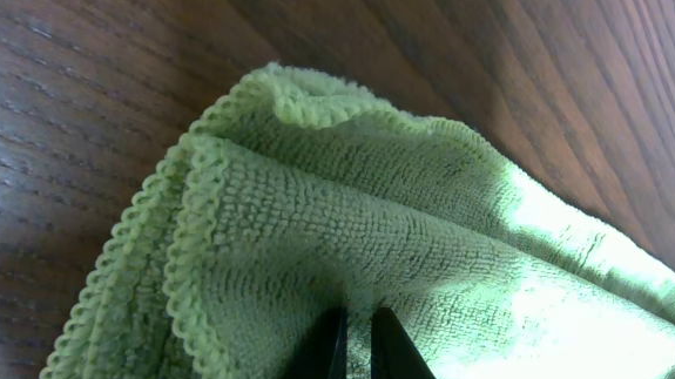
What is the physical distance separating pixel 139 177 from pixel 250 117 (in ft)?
0.073

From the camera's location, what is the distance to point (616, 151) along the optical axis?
0.502ft

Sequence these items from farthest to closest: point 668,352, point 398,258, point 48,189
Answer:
1. point 668,352
2. point 398,258
3. point 48,189

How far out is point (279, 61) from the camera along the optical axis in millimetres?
75

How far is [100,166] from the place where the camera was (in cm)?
6.5

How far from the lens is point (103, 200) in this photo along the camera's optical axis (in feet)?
0.220

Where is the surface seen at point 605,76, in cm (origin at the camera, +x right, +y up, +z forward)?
(9.7, 4.1, 13.3)

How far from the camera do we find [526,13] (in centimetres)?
10.4

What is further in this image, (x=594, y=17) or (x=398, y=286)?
(x=594, y=17)

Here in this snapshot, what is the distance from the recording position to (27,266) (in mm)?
65

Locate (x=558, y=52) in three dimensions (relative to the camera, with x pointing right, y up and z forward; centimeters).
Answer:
(6.9, 4.3, 11.6)

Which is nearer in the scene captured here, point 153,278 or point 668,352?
point 153,278

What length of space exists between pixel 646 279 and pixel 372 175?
0.624ft

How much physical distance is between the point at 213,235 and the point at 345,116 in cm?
3.4

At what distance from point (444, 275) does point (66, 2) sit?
95 mm

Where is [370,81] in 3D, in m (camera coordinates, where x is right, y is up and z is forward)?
(0.008, 0.025, 0.087)

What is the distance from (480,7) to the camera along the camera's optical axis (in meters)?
0.096

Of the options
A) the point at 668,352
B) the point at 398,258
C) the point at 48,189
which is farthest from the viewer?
the point at 668,352

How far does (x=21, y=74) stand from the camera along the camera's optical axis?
0.189 feet

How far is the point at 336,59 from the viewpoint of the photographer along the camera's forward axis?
8.1 centimetres

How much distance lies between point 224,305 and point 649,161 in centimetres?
19.8

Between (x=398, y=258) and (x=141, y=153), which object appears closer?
(x=141, y=153)

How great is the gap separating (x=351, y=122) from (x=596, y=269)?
0.483 ft
